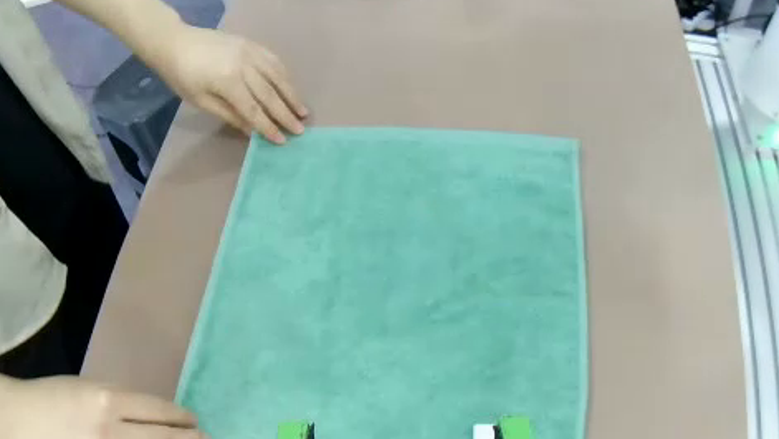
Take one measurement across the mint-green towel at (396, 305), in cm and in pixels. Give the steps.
True size ≈ 33.7 cm
Edge pixels: (204, 296), (585, 315)
Apparent size = √((585 - 204)² + (315 - 296)²) = 381 px
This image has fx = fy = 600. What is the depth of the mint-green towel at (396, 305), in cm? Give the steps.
Distance from the camera = focal length × true size / apparent size = 600 × 33.7 / 381 = 53.1 cm
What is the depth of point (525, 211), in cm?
53.7
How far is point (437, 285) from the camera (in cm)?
50.9
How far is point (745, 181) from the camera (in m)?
0.689
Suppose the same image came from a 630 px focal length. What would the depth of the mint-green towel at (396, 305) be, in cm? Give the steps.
Distance from the camera = focal length × true size / apparent size = 630 × 33.7 / 381 = 55.7 cm
